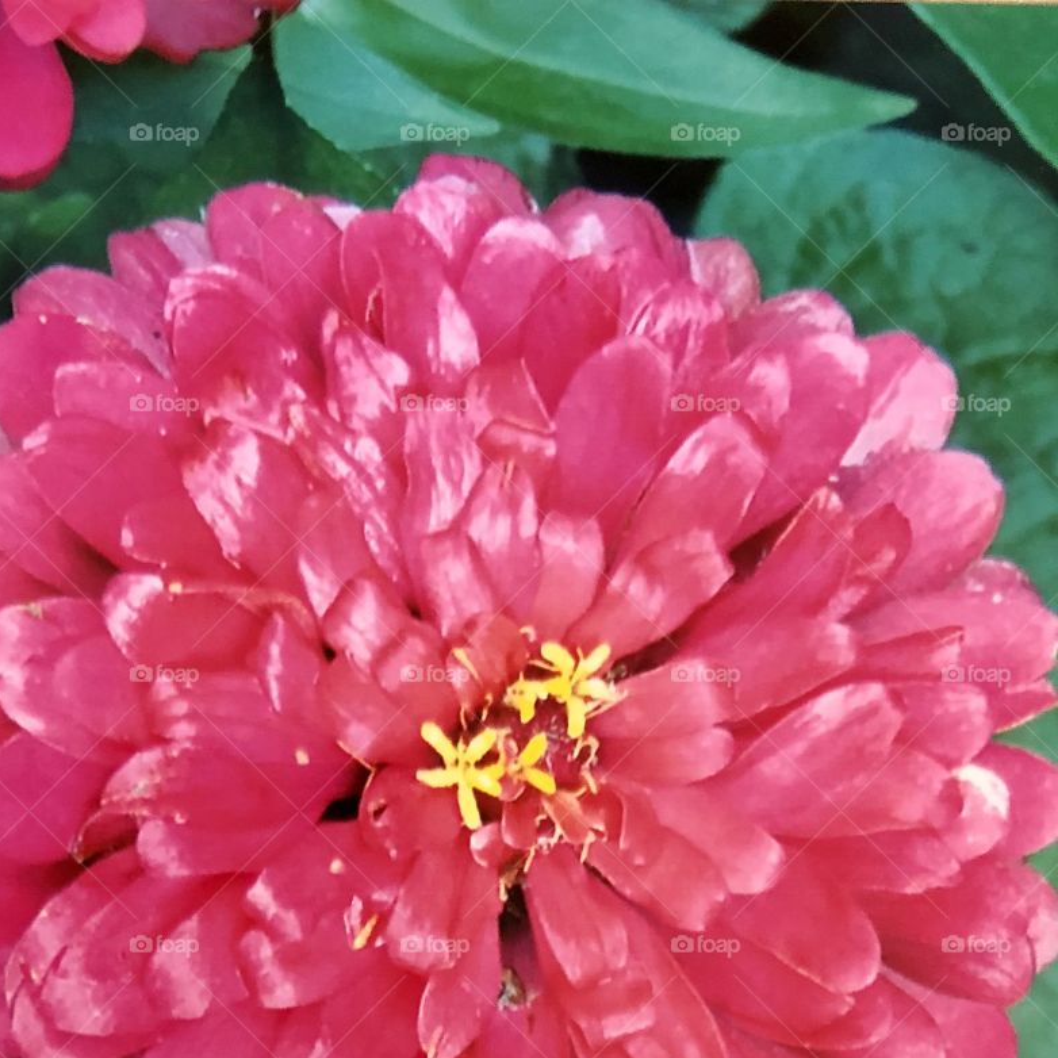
1. how far away is the star-shaped yellow floret at (564, 685) from the flower center at (506, 736)
approximately 0.2 inches
2. Looking at this photo, what's the depth of the star-shaped yellow floret at (564, 685)?
approximately 5.8 inches
3. Report the depth value at the flower center at (506, 736).
approximately 5.8 inches
